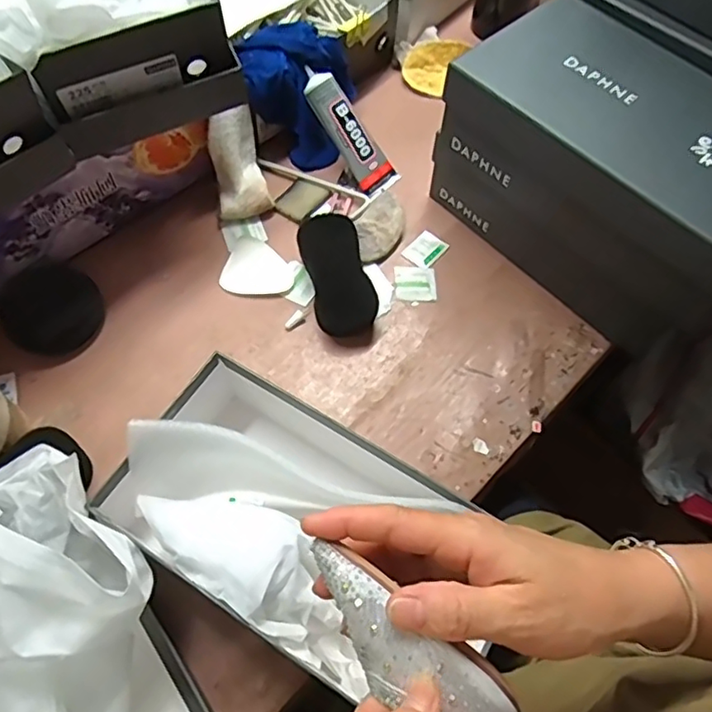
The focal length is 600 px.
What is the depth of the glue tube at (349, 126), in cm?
68.4
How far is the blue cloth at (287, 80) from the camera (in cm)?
68.5
